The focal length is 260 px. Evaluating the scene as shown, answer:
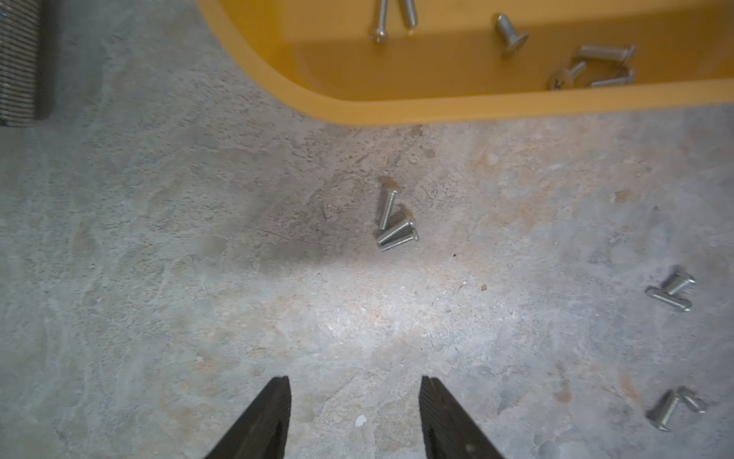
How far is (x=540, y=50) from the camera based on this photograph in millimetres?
123

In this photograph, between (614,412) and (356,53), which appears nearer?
(356,53)

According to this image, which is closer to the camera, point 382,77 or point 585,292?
point 382,77

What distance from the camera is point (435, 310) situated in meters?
0.16

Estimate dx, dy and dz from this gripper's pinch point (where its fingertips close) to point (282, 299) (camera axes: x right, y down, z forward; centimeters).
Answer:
(-4.6, -1.6, 6.0)

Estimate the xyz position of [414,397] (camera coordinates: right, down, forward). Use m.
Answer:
(0.037, 0.098, 0.169)

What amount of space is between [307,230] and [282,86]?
0.08 m

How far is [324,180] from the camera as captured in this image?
0.461ft

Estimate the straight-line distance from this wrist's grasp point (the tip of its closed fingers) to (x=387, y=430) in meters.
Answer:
0.11

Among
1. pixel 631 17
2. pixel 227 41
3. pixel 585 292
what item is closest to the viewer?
pixel 227 41

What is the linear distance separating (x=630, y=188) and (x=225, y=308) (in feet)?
0.79

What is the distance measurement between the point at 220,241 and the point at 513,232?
16.8 cm

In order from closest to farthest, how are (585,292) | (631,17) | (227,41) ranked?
(227,41) → (631,17) → (585,292)

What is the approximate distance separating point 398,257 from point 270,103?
0.10 metres

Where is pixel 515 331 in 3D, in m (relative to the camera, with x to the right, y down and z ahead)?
(0.097, 0.054, 0.159)

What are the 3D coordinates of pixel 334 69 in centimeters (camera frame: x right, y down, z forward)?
(-1.2, -7.7, 12.5)

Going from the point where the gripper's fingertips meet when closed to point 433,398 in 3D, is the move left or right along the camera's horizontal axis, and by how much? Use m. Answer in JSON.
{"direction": "right", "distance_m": 0.023}

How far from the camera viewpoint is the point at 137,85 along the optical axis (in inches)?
5.15

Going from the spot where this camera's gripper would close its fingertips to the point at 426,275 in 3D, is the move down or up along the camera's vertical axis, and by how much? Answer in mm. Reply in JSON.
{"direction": "up", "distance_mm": 30}

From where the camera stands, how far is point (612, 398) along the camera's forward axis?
16.9 centimetres

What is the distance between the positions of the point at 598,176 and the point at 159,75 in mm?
236

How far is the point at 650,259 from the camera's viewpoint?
0.15 m

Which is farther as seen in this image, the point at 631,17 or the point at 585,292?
the point at 585,292

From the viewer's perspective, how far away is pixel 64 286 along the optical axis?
0.15 m

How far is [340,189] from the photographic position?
0.14m

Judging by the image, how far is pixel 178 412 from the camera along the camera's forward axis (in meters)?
0.17
